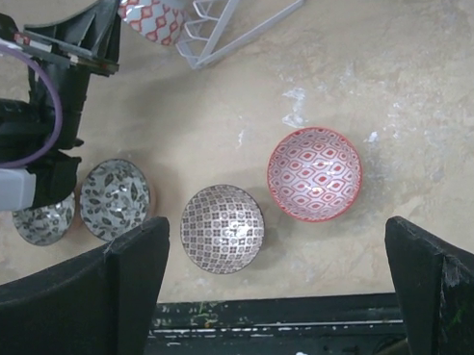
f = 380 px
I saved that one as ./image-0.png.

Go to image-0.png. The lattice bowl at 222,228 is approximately 113 millimeters in width.
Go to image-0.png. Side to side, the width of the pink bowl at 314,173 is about 118 millimeters.
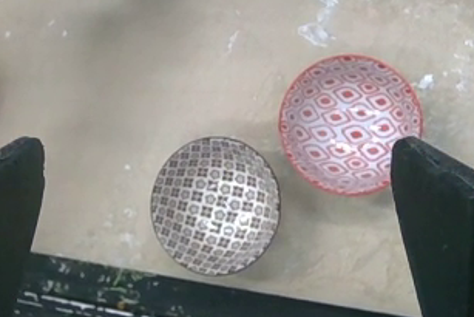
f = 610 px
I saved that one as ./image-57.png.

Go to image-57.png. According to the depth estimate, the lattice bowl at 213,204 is 531 millimeters from the camera.
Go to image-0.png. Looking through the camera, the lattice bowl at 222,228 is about 532 millimeters away.
